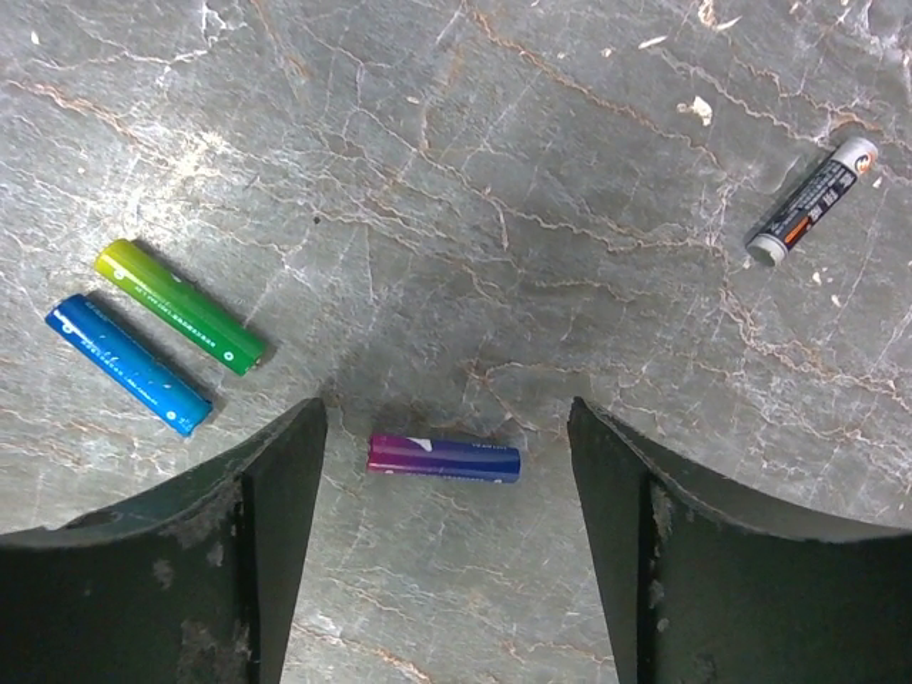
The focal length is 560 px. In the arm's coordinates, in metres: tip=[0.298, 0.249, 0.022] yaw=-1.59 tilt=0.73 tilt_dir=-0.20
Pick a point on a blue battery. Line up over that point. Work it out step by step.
Blue battery: at (77, 319)
Going straight down, the gripper lands at: (439, 401)
Offset right in the image ≈ -0.088 m
Offset up in the image ≈ 0.027 m
Image right, in the arm's axes = (cos(yaw), sin(yaw)) = (cos(-1.59), sin(-1.59)) = (-0.019, -1.000)
Image up, in the arm's axes = (-sin(yaw), cos(yaw)) = (1.000, -0.019)
Move = offset right × image right + offset up × image up = -0.088 × (-0.019, -1.000) + 0.027 × (1.000, -0.019) = (0.029, 0.087) m
New position = tip + move = (0.298, 0.249) + (0.029, 0.087) = (0.327, 0.336) m
Distance to move = √(0.029² + 0.087²) = 0.092 m
Lined up before moving (within 0.02 m)? 0.092 ≥ 0.02, so no
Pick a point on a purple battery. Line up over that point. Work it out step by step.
Purple battery: at (394, 455)
Going straight down, the gripper lands at: (439, 401)
Offset right in the image ≈ -0.014 m
Offset up in the image ≈ -0.012 m
Image right, in the arm's axes = (cos(yaw), sin(yaw)) = (cos(-1.59), sin(-1.59)) = (-0.019, -1.000)
Image up, in the arm's axes = (-sin(yaw), cos(yaw)) = (1.000, -0.019)
Move = offset right × image right + offset up × image up = -0.014 × (-0.019, -1.000) + (-0.012) × (1.000, -0.019) = (-0.012, 0.014) m
New position = tip + move = (0.298, 0.249) + (-0.012, 0.014) = (0.286, 0.263) m
Distance to move = √((-0.012)² + 0.014²) = 0.018 m
Lined up before moving (within 0.02 m)? 0.018 < 0.02, so yes
